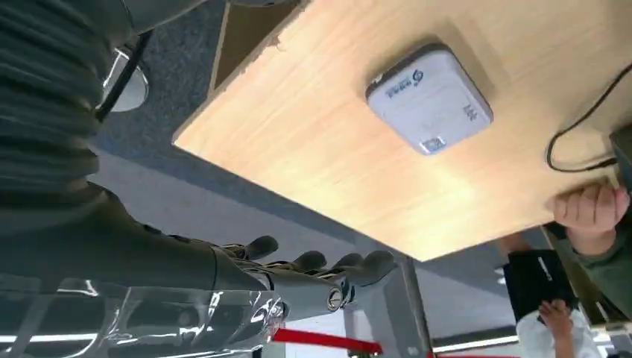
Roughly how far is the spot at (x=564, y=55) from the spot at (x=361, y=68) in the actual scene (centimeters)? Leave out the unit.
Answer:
19.2
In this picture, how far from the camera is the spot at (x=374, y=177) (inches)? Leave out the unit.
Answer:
17.8
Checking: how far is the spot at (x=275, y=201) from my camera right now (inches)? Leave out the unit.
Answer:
76.2
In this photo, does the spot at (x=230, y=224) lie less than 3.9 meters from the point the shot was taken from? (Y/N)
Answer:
Y
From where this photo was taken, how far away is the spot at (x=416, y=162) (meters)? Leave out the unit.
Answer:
0.427
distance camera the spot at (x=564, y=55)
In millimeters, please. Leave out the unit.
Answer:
302
